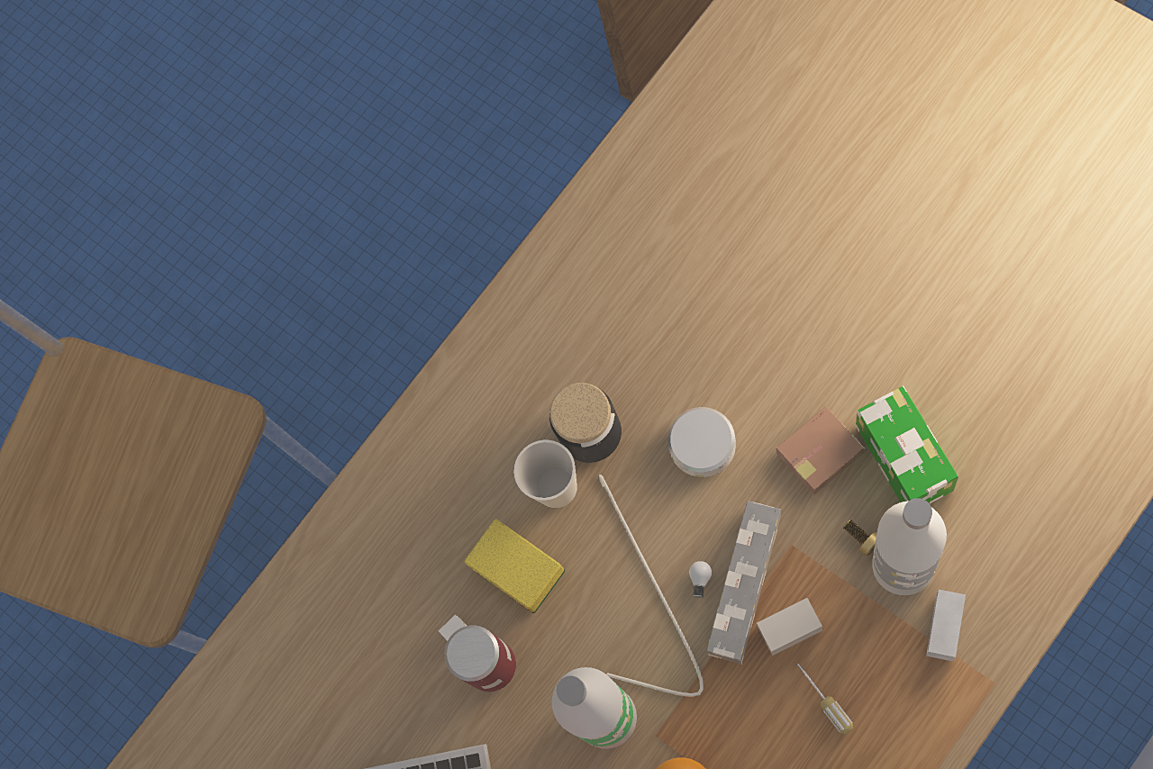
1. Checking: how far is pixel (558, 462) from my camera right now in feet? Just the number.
6.7
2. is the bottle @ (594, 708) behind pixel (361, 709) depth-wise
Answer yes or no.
no
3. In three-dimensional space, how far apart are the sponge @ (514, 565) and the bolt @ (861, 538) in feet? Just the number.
1.4
